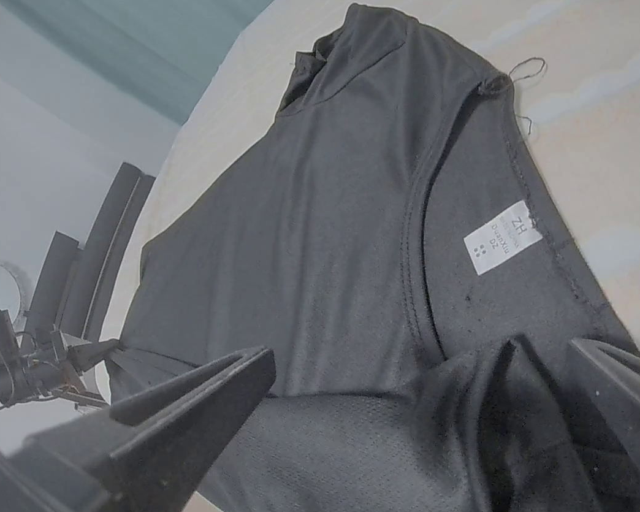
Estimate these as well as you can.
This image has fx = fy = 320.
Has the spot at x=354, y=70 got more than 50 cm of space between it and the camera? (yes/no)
No.
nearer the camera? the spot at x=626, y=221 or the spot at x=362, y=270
The spot at x=626, y=221.
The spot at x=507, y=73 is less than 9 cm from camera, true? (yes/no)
No.
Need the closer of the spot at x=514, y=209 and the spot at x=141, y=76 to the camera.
The spot at x=514, y=209.
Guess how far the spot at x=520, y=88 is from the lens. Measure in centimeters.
About 13 cm.
